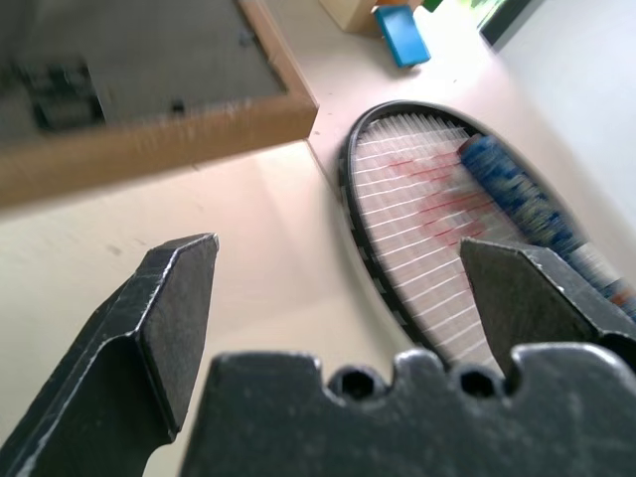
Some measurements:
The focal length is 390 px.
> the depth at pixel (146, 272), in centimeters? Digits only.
7.3
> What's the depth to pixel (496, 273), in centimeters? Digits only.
8.6
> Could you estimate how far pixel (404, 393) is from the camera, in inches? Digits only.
2.0
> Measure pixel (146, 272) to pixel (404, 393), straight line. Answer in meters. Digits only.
0.050
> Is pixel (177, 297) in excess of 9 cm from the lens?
No.
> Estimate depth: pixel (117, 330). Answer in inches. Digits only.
2.3
